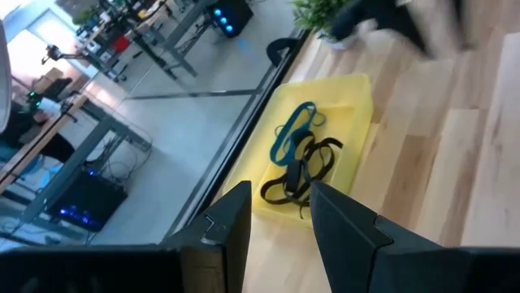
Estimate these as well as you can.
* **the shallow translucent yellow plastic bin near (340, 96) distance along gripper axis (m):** 0.386
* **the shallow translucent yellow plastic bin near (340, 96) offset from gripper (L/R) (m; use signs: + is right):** +0.131
